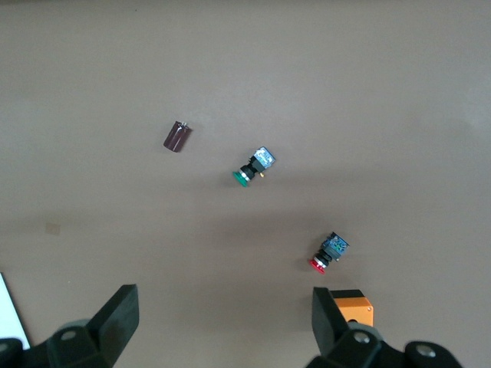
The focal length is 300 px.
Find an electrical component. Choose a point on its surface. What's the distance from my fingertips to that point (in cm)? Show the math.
Where the fingertips would meet: pixel (227, 293), depth ≈ 16.4 cm
Electrical component: pixel (263, 159), depth ≈ 53.8 cm
Ahead = object depth - fingertip depth = 53.8 - 16.4 = 37.4 cm
Right of the fingertips ≈ 4.0 cm
Down from the fingertips ≈ -10.7 cm
Total distance = sqrt(ahead^2 + right^2 + down^2) = sqrt(37.4^2 + 4.0^2 + (-10.7)^2) = 39.1 cm
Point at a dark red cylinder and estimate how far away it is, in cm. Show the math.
Location: (179, 133)
Opposite edges: (170, 150), (185, 123)
Span in pixels = sqrt((185 - 170)^2 + (150 - 123)^2) = 31 px
True span ≈ 5.6 cm
Depth = focal length * true span / span in pixels = 300 * 5.6 / 31 = 54.2 cm
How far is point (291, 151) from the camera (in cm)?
56.1
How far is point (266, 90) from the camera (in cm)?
54.4
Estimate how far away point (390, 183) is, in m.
0.569
